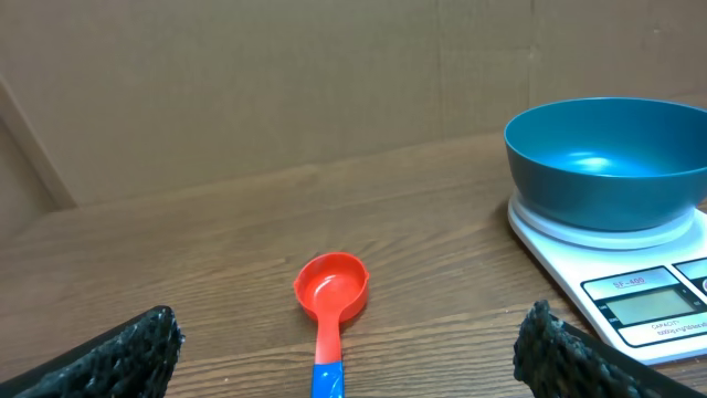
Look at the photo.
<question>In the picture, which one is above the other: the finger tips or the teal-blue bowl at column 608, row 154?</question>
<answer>the teal-blue bowl at column 608, row 154</answer>
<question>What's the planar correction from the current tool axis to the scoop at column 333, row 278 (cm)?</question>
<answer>left: 2.0, down: 13.9</answer>
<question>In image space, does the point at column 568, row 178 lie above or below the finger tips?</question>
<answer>above</answer>
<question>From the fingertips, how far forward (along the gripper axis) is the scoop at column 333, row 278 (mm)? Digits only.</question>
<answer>197</answer>
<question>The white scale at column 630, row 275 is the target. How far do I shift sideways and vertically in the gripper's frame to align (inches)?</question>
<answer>right: 8.3, down: 3.9</answer>
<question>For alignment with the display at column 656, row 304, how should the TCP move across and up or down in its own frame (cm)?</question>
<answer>right: 21.3, down: 10.3</answer>
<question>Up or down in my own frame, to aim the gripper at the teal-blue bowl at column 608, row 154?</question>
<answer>down</answer>
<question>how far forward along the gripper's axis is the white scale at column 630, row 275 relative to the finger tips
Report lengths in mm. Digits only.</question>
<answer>147</answer>
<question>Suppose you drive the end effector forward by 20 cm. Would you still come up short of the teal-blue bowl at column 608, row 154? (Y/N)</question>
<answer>Y</answer>
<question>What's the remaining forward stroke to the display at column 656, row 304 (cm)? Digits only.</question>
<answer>12.2</answer>
